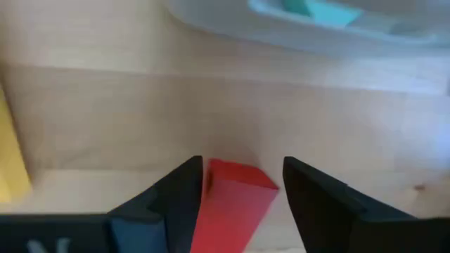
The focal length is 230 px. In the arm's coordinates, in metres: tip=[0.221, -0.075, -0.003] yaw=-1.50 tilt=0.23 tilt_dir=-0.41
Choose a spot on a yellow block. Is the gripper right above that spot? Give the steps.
Yellow block: at (13, 165)
Spot straight below the gripper: (241, 155)
Gap right in the picture: about -0.109 m
Gap up in the picture: about 0.000 m
Picture right, in the arm's axes = (cos(yaw), sin(yaw)) = (cos(-1.50), sin(-1.50)) = (0.071, -0.997)
Picture up, in the arm's axes = (-sin(yaw), cos(yaw)) = (0.997, 0.071)
Move = gap right * picture right + gap up * picture up = -0.109 * (0.071, -0.997) + 0.000 * (0.997, 0.071) = (-0.008, 0.109) m
New position = tip + move = (0.221, -0.075) + (-0.008, 0.109) = (0.213, 0.034) m
Distance to move = sqrt((-0.008)^2 + 0.109^2) = 0.109 m
Lined up (within 0.02 m)? 0.109 >= 0.02, so no
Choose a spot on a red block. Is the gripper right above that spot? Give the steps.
Red block: at (235, 204)
Spot straight below the gripper: (241, 155)
Gap right in the picture: about -0.007 m
Gap up in the picture: about -0.016 m
Picture right, in the arm's axes = (cos(yaw), sin(yaw)) = (cos(-1.50), sin(-1.50)) = (0.071, -0.997)
Picture up, in the arm's axes = (-sin(yaw), cos(yaw)) = (0.997, 0.071)
Move = gap right * picture right + gap up * picture up = -0.007 * (0.071, -0.997) + (-0.016) * (0.997, 0.071) = (-0.016, 0.006) m
New position = tip + move = (0.221, -0.075) + (-0.016, 0.006) = (0.205, -0.069) m
Distance to move = sqrt((-0.016)^2 + 0.006^2) = 0.017 m
Lined up (within 0.02 m)? 0.017 < 0.02, so yes
